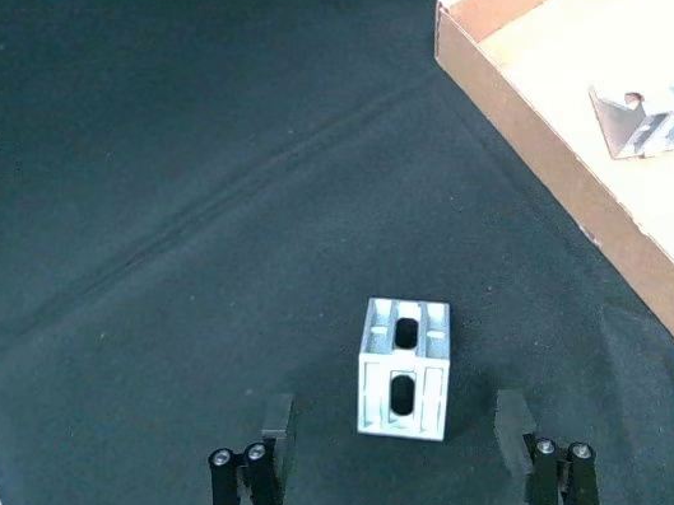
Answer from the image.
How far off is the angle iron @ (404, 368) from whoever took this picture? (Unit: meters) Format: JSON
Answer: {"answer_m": 0.19}
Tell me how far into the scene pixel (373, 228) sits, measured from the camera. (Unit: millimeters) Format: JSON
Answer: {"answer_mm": 233}
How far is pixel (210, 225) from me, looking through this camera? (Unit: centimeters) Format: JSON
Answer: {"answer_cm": 24}
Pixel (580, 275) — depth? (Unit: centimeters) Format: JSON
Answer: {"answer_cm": 22}
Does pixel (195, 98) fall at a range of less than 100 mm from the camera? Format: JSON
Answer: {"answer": false}
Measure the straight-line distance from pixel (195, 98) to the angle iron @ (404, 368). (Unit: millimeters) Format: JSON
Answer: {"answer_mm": 180}
